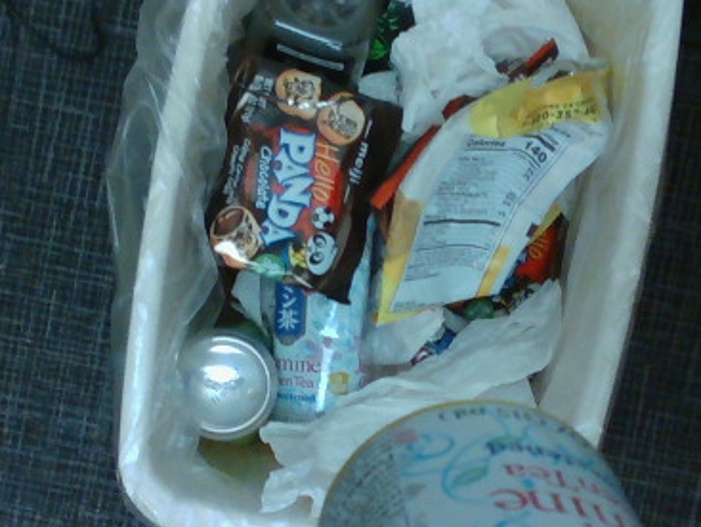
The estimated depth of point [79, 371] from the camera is 61.7 centimeters.
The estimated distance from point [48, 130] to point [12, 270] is 7.7 centimeters.
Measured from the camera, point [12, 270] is 61.4 centimeters away.
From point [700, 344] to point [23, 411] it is 36.5 centimeters.
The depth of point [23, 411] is 61.8 centimeters.
